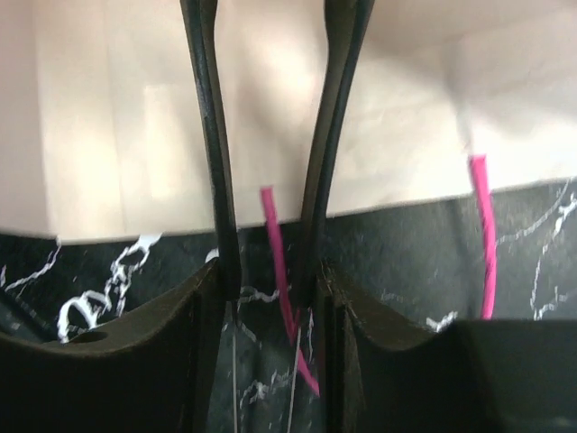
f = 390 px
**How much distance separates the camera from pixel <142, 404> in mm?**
60 mm

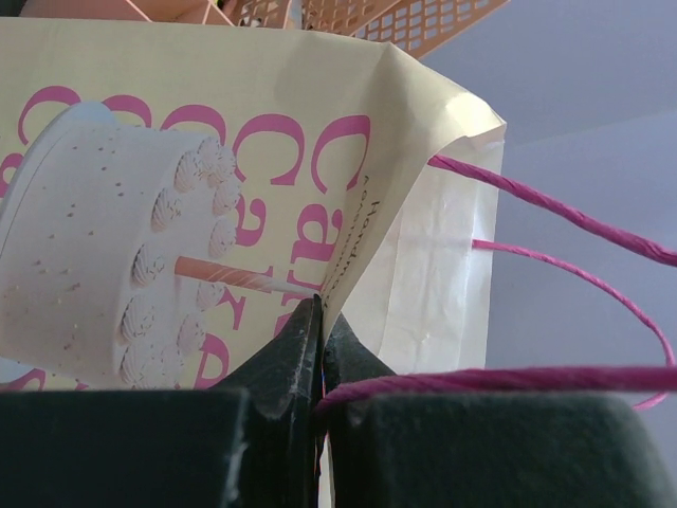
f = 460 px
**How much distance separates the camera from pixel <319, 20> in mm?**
622 mm

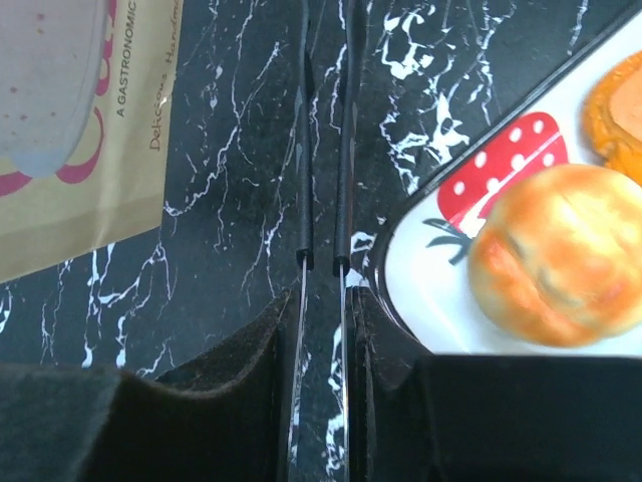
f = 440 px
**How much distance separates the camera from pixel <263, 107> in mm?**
289 mm

